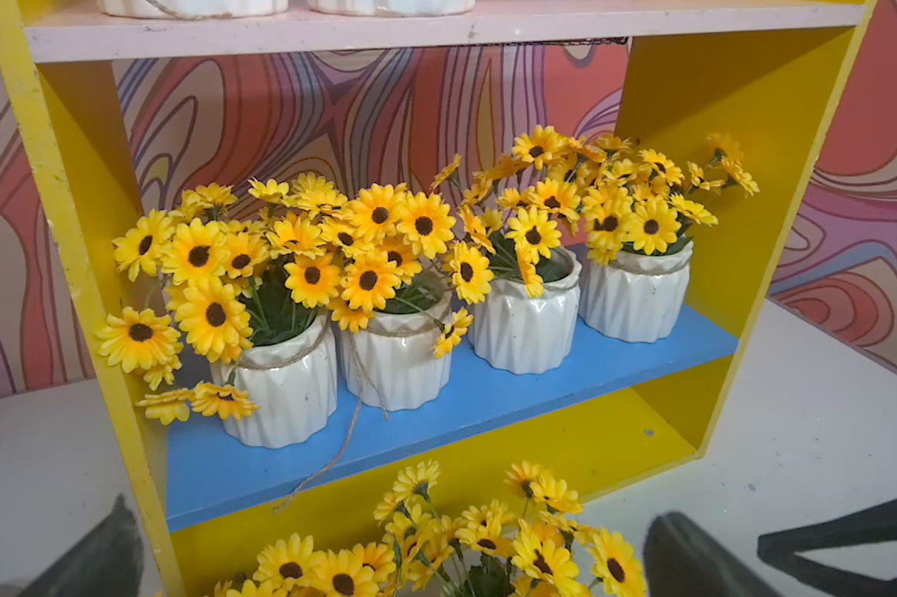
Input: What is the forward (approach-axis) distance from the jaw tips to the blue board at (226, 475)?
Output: 181 mm
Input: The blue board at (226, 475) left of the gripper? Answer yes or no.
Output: yes
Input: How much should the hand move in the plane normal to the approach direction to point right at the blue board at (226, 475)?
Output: left: 110 mm, then down: 194 mm
